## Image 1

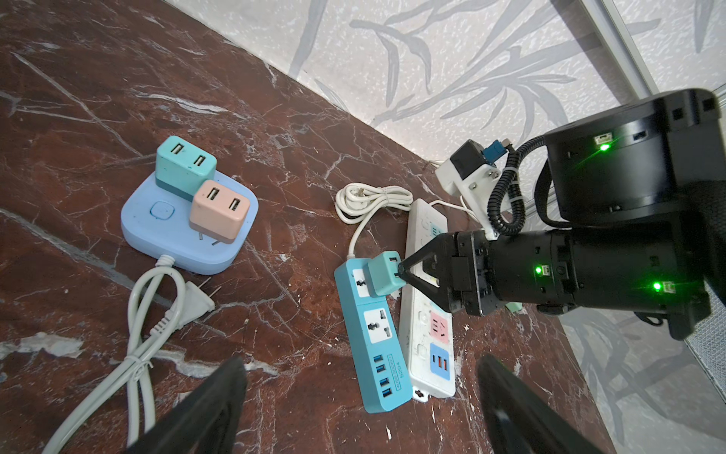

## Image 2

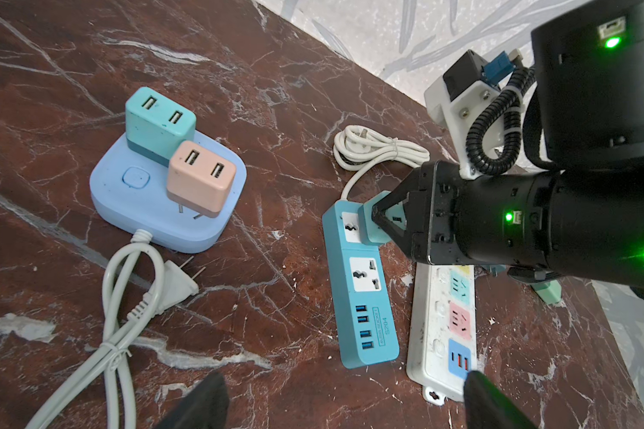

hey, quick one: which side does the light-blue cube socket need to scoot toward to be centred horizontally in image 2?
Right.
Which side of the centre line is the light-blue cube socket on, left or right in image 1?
Left.
